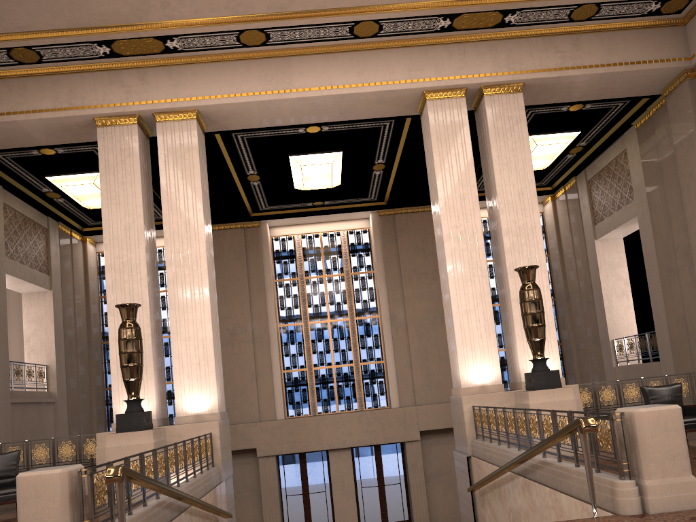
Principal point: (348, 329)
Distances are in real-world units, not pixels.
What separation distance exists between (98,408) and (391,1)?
12.7 meters

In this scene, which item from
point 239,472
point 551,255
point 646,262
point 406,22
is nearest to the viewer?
point 406,22

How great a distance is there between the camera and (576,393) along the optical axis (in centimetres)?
981

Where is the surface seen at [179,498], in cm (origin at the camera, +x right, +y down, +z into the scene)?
(-178, 179, 634)

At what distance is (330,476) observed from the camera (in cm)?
1662

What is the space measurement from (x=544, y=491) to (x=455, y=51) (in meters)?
7.83

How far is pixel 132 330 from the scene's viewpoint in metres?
8.61

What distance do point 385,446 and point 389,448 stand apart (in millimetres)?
150

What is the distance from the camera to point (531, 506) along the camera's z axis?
267 inches

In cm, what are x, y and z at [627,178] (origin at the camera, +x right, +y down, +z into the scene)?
(635, -343, 1359)

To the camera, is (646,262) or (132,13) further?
(646,262)

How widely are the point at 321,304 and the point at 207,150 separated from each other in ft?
21.3

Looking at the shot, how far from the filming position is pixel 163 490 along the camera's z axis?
5.66 meters

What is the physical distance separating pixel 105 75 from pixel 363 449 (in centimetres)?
1102

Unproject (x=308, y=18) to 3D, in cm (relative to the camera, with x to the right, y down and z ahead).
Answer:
(-63, -502, 966)

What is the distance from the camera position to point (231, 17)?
31.3ft

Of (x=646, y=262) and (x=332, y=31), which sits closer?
(x=332, y=31)

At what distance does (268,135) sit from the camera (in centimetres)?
1208

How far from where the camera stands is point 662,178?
39.7 feet

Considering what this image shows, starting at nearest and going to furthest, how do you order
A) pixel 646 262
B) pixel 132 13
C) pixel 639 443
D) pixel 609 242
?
pixel 639 443
pixel 132 13
pixel 646 262
pixel 609 242

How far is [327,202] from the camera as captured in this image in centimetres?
1661

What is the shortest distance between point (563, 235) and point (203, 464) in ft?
40.6

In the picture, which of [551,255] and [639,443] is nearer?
[639,443]
